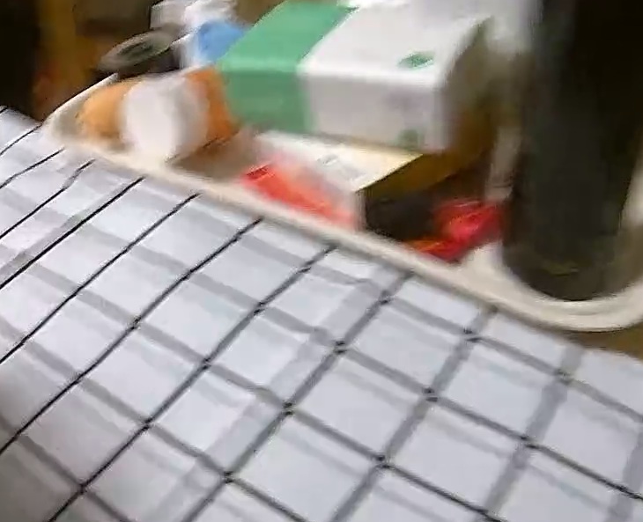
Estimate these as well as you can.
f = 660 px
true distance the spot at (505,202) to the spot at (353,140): 88 millimeters.
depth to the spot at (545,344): 295 millimeters.
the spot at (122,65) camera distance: 459 millimeters.
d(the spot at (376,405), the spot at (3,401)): 175 millimeters.
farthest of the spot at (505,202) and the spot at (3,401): The spot at (505,202).
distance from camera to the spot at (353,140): 360 millimeters.
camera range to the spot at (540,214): 302 millimeters.
